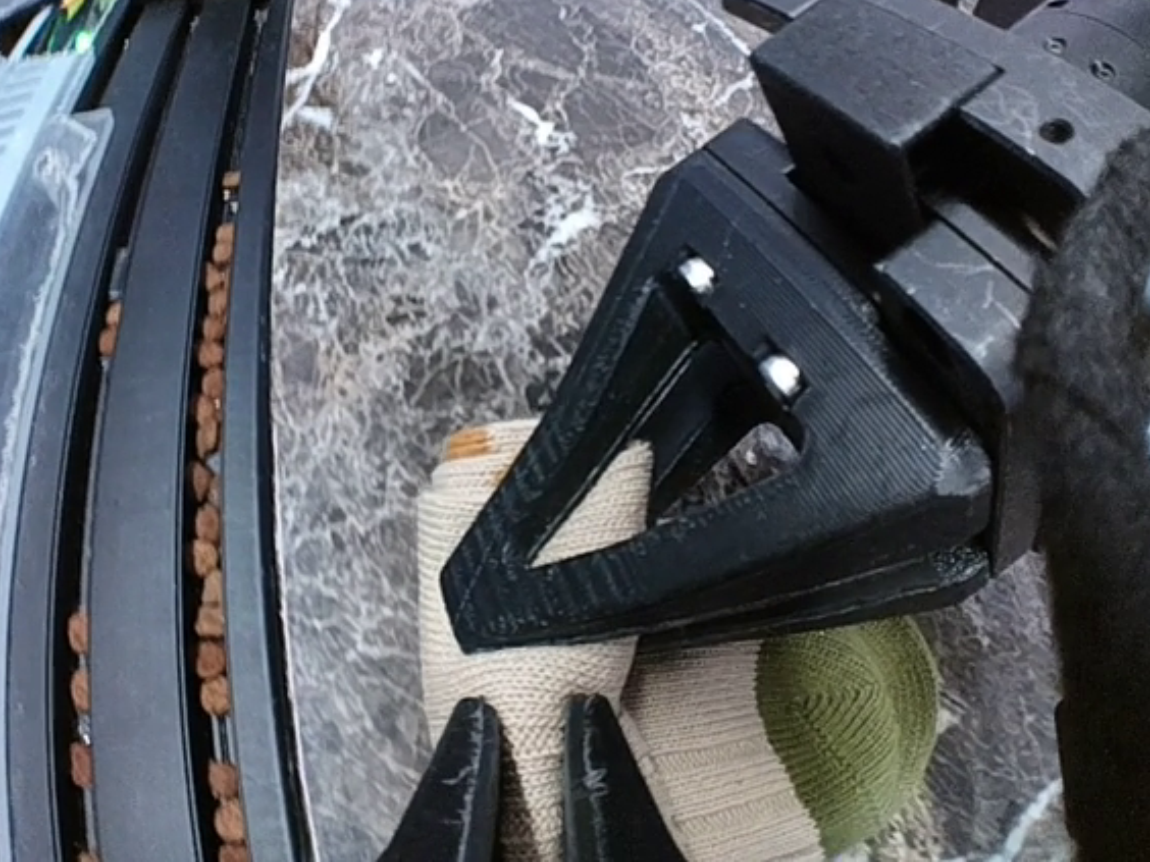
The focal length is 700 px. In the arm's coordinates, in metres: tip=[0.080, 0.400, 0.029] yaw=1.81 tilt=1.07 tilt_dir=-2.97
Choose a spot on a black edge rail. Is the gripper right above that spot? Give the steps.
Black edge rail: pixel (147, 734)
Spot straight below the gripper: (516, 742)
Error right in the picture: about -0.068 m
Error up in the picture: about -0.006 m
Picture right, in the arm's axes = (cos(yaw), sin(yaw)) = (cos(1.81), sin(1.81)) = (-0.237, 0.972)
Picture up, in the arm's axes = (-sin(yaw), cos(yaw)) = (-0.972, -0.237)
Move = error right * picture right + error up * picture up = -0.068 * (-0.237, 0.972) + (-0.006) * (-0.972, -0.237) = (0.022, -0.065) m
Goal = tip + move = (0.080, 0.400) + (0.022, -0.065) = (0.102, 0.335) m
Distance to move = sqrt(0.022^2 + (-0.065)^2) = 0.069 m
Lined up (within 0.02 m)? 0.069 >= 0.02, so no
